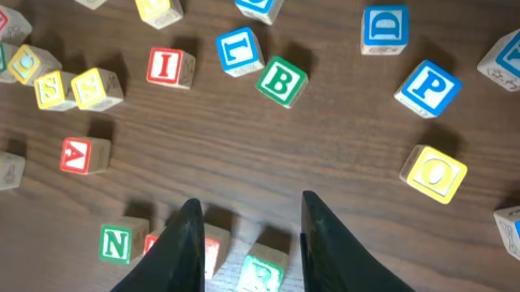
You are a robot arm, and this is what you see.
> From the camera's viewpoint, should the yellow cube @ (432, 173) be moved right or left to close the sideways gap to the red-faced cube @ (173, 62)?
left
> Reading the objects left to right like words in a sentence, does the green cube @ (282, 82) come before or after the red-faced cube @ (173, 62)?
after
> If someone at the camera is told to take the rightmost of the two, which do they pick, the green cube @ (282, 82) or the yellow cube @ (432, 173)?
the yellow cube
